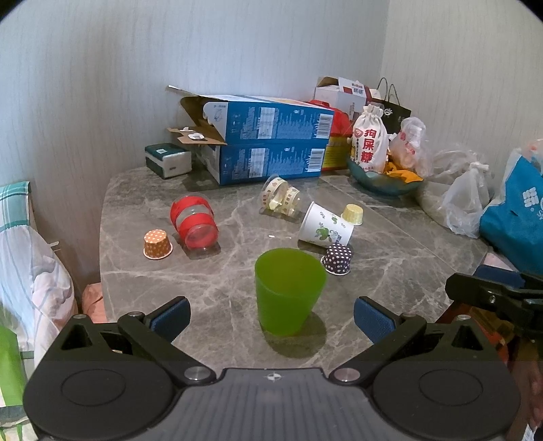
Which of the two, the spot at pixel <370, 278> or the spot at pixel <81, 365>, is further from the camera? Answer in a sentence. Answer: The more distant is the spot at pixel <370, 278>.
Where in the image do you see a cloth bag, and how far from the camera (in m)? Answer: <370, 146>, 0.579 m
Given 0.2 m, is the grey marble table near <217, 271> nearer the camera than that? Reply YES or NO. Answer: NO
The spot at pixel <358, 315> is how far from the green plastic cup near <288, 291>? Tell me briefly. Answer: Around 0.106 m, point to point.
